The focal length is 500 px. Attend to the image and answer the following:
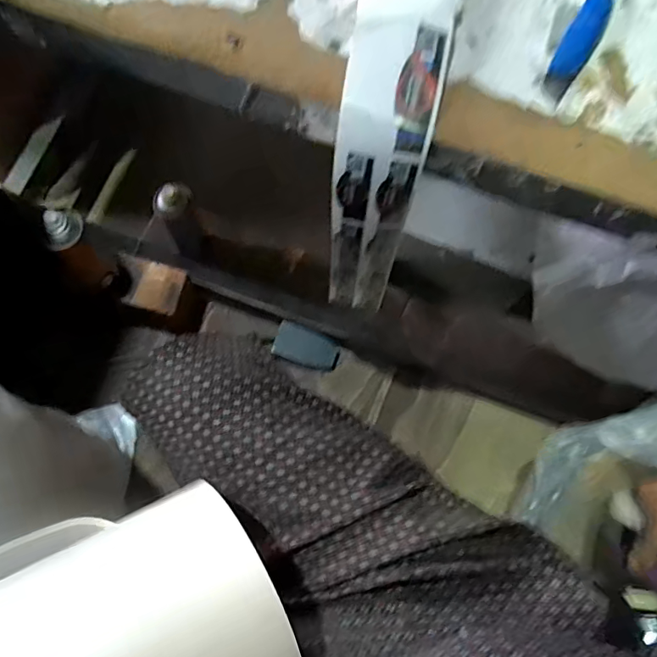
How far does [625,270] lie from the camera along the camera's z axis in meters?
0.599

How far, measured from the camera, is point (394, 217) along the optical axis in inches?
18.98

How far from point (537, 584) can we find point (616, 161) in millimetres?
316

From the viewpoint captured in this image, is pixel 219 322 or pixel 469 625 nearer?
pixel 469 625

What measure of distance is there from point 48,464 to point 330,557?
1.285 ft

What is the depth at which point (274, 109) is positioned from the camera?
424 millimetres

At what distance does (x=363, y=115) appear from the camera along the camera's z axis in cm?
39.6

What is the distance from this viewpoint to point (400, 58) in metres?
0.381

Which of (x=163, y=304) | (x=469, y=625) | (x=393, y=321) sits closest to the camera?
(x=469, y=625)

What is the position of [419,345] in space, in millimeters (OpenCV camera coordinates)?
(155, 35, 882)

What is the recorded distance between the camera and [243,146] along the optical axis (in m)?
0.911

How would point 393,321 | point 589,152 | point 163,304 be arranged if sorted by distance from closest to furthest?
point 589,152, point 163,304, point 393,321

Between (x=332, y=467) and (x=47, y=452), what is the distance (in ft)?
1.291

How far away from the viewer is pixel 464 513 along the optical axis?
1.397 ft

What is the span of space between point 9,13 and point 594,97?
46.7 cm

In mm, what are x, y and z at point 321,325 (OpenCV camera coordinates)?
(-14, -1, 860)

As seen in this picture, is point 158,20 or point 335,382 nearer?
point 158,20

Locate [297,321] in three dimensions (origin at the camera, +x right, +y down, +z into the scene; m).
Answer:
(-0.055, -0.007, 0.862)

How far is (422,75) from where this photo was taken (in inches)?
15.25

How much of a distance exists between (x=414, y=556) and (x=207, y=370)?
0.225 m

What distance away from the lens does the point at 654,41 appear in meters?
0.417

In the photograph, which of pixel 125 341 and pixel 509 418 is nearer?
pixel 509 418
